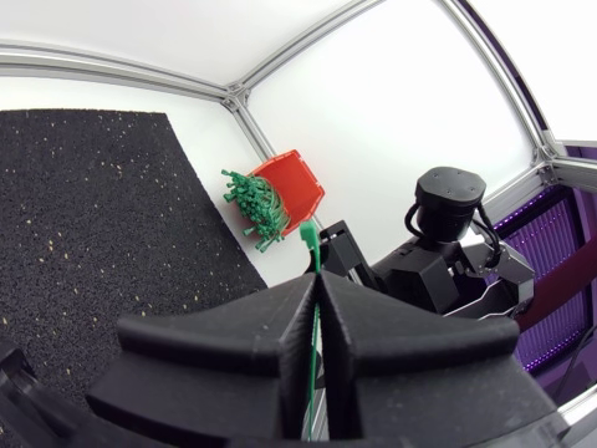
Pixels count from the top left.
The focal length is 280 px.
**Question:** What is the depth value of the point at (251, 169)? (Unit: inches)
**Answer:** About 29.4 inches.

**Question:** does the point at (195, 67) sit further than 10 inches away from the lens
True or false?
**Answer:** True.

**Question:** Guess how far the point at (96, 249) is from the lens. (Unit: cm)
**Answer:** Its depth is about 26.3 centimeters.

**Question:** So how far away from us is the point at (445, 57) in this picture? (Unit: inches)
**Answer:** Looks like 25.0 inches.

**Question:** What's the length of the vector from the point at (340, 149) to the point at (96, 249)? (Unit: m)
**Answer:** It comes to 0.693 meters.

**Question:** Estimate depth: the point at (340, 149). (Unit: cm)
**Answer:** Depth: 80.3 centimeters.

